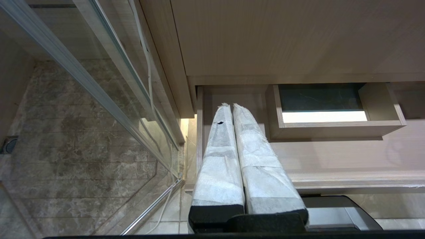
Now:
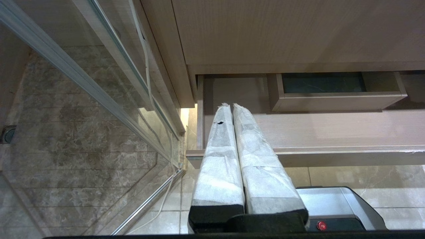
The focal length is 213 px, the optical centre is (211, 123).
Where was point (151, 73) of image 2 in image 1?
[153, 83]
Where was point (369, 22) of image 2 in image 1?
[357, 36]
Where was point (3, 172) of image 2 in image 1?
[2, 182]
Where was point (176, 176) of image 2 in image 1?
[176, 186]
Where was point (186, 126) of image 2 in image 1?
[185, 136]
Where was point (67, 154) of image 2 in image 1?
[68, 164]
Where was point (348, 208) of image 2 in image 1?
[347, 217]
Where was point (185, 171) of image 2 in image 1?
[184, 181]
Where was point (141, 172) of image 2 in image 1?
[141, 182]
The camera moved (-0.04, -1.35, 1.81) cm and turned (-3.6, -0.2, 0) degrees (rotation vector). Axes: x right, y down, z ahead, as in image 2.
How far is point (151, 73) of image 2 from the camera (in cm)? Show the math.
Same point in image 1: (153, 83)
Lens distortion: small
With the camera's turn undone = (153, 83) rotated by (3.6, 0.2, 0) degrees = (153, 69)
Parallax in y = 69 - 73 = -4 px, too small to triangulate
Depth ≈ 51.4 cm
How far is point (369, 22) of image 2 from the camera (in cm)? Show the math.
Same point in image 1: (357, 36)
Lens distortion: small
With the camera's turn undone = (357, 36) rotated by (3.6, 0.2, 0) degrees = (362, 20)
Parallax in x = 362 - 369 = -7 px, too small to triangulate
Depth ≈ 44.2 cm
